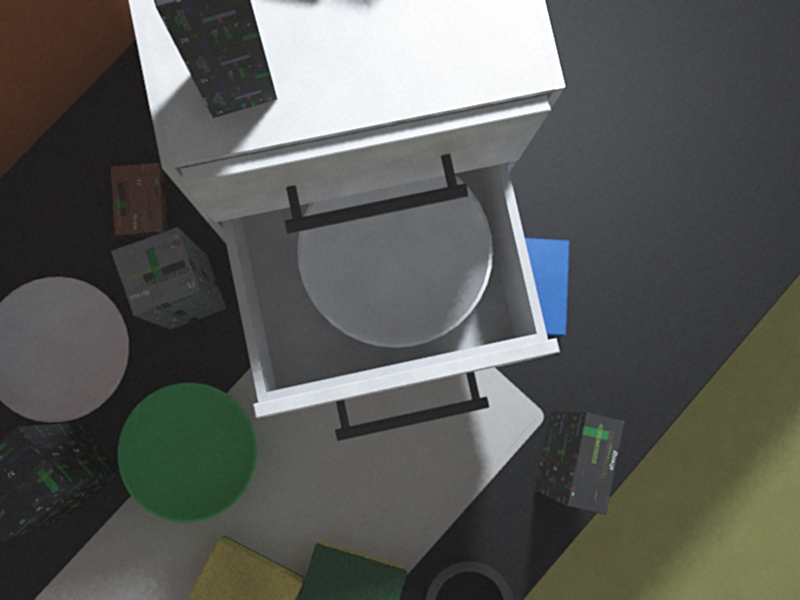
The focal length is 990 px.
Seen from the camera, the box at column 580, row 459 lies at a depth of 96.0 centimetres.
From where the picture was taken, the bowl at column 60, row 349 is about 112.8 centimetres away.
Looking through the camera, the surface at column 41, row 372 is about 112.5 centimetres away.
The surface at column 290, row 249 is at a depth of 98.6 centimetres.
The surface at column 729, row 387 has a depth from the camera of 197.3 centimetres.
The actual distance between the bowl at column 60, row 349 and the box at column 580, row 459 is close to 59.5 centimetres.
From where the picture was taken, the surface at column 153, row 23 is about 68.4 centimetres away.
